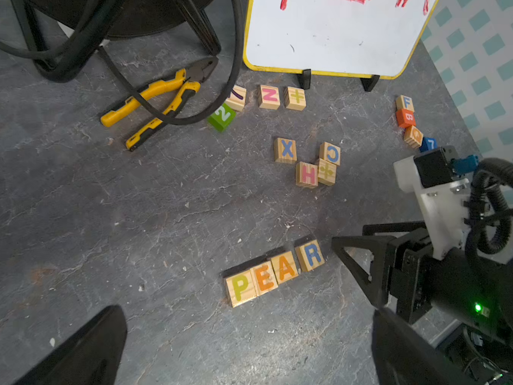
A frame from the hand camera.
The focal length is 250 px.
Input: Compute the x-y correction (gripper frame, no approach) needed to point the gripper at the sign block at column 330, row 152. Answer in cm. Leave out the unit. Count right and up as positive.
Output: 12.8, -5.4
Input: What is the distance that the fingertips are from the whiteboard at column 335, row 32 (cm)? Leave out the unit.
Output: 41.2
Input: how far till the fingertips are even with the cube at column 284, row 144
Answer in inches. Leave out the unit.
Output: 11.1
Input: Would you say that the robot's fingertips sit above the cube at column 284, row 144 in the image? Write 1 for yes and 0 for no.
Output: 0
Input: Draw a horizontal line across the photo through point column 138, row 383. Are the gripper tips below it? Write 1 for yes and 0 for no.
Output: 0
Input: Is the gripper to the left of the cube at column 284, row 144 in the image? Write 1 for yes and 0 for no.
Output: 1
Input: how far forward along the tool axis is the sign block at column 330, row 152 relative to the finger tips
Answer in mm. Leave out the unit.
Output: 301
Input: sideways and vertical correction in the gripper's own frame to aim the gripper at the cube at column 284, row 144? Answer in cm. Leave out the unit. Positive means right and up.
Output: 5.5, -3.6
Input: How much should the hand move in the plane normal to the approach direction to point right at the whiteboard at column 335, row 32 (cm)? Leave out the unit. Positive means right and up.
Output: 13.5, 9.9
